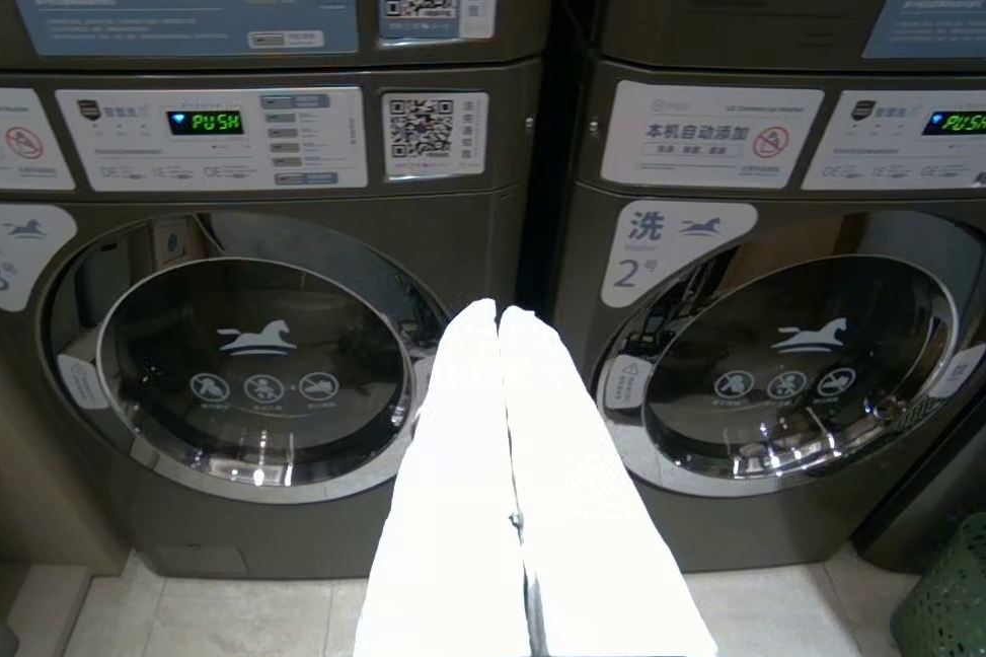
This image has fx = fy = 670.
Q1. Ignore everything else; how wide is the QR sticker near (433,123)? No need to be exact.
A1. ~10 cm.

